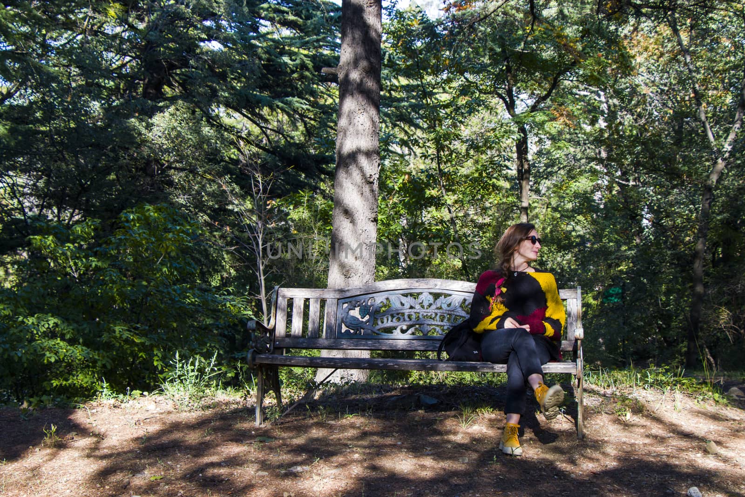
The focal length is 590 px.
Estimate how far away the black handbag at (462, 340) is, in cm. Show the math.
Opposite edges: (437, 350), (481, 350)
Actual size ~ 29.2 cm
Size in the image = 481 - 437 = 44 px
Depth = focal length * actual size / size in the image = 590 * 29.2 / 44 = 391.5 cm
